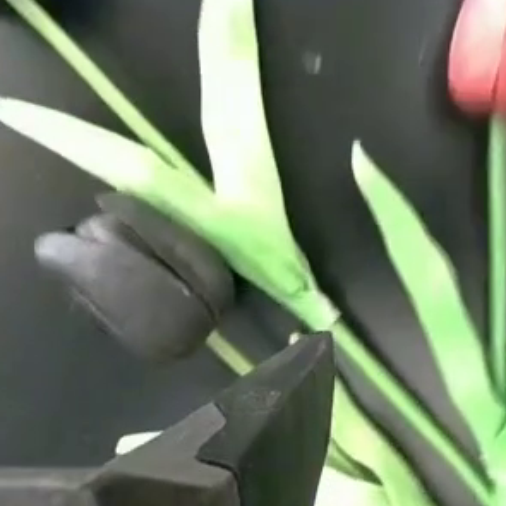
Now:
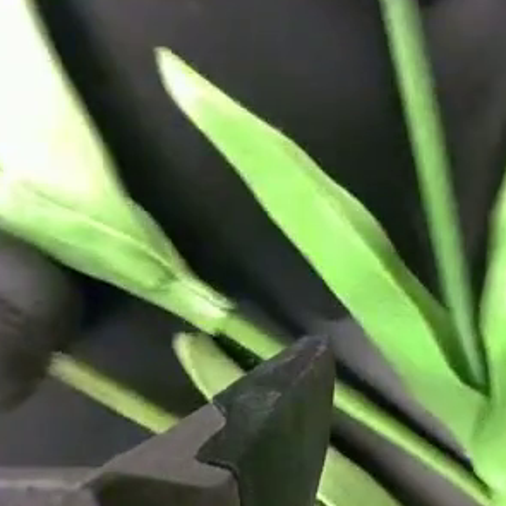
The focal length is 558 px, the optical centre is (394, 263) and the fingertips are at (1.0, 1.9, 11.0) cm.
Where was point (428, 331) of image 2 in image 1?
[478, 356]
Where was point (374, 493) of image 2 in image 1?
[408, 475]
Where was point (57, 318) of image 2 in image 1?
[225, 303]
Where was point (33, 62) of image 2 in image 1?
[258, 133]
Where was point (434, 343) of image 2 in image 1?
[481, 365]
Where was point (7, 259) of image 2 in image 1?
[204, 256]
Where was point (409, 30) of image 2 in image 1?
[502, 159]
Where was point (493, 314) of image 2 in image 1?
out of view
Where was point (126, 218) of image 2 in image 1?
[287, 241]
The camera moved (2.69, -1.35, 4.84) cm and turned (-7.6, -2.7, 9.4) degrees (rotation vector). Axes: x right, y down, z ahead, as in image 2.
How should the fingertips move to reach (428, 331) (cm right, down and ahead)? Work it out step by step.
Match in image 1: (478, 356)
Lens distortion: small
With the camera's turn undone = (478, 356) rotated by (7.6, 2.7, -9.4) degrees = (512, 265)
Disparity in x = 512 - 428 = 84 px
Pixels from centre = 512 - 394 = 118 px
Depth = (focal length × move right - pixels from centre × move ahead) / disparity = (558 × 2.69 - 118 × 4.84) / 84 = (1501.02 - 571.12) / 84 = 929.9 / 84 = 11.1 cm
Right of the camera = (x - centre x) × depth / focal length = (428 - 394) × 11.1 / 558 = 0.7 cm
Down from the camera = (y - centre y) × depth / focal length = (331 - 263) × 11.1 / 558 = 1.4 cm
Offset = (right, down, depth) - fingertips = (0.7, 1.4, 11.1) - (1.0, 1.9, 11.0) = (-0.3, -0.5, 0.1) cm
Is that point where the fingertips would close? yes
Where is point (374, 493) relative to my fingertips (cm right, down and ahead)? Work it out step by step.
Match in image 1: (408, 475)
Lens distortion: small
With the camera's turn undone = (408, 475) rotated by (7.6, 2.7, -9.4) degrees = (461, 388)
Disparity in y = 388 - 493 = -105 px
Pixels from centre = 388 - 263 = 125 px
Depth = (focal length × move down - pixels from centre × move ahead) / disparity = (558 × (-1.35) - 125 × 4.84) / (-105) = (-753.3 - 605) / (-105) = -1358.3 / (-105) = 12.9 cm
Right of the camera = (x - centre x) × depth / focal length = (374 - 394) × 12.9 / 558 = -0.5 cm
Down from the camera = (y - centre y) × depth / focal length = (493 - 263) × 12.9 / 558 = 5.3 cm
Offset = (right, down, depth) - fingertips = (-0.5, 5.3, 12.9) - (1.0, 1.9, 11.0) = (-1.5, 3.4, 1.9) cm
Is that point where the fingertips would close? no
